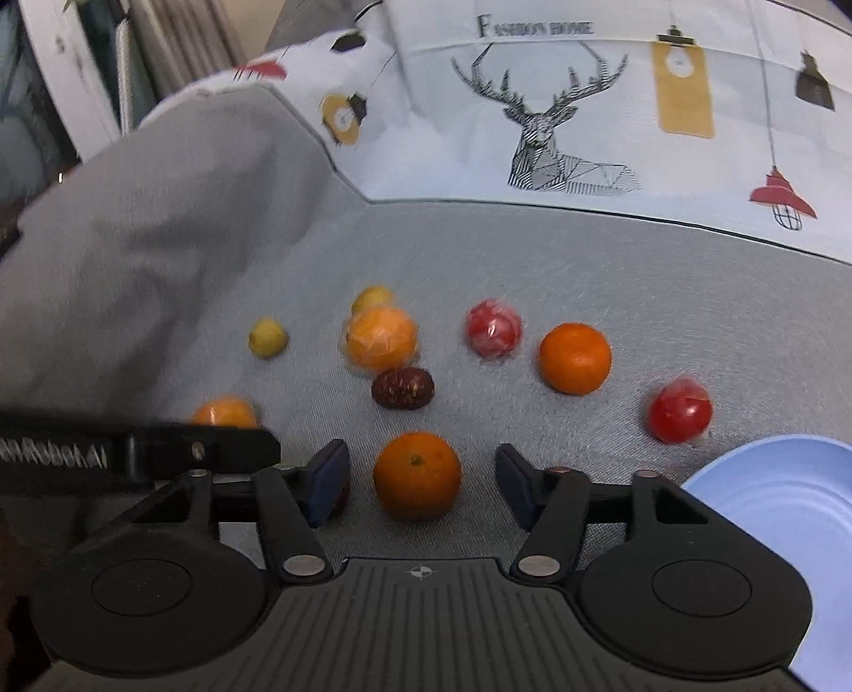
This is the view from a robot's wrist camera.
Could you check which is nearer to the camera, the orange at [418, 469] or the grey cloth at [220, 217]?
The orange.

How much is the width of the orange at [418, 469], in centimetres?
3.6 centimetres.

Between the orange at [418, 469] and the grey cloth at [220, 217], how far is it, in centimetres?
24.2 centimetres.

